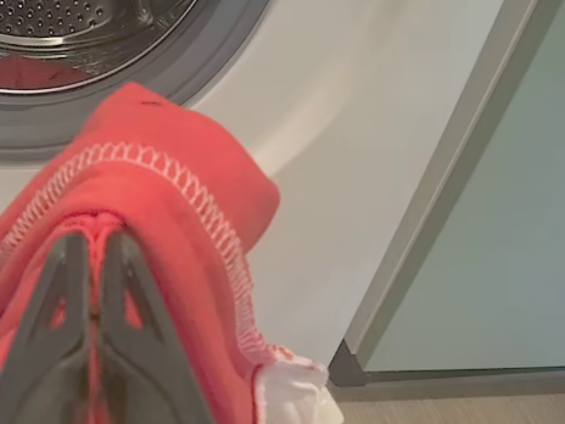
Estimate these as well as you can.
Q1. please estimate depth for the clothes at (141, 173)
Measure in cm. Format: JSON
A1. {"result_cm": 10.3}

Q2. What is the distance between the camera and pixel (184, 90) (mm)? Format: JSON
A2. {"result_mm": 388}

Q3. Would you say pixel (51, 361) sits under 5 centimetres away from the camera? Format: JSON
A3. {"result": false}

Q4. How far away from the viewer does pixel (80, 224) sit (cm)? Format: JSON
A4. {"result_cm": 9.5}

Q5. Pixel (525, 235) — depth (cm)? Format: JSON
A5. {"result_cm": 55.0}

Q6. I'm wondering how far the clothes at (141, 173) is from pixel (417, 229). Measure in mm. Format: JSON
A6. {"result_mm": 444}

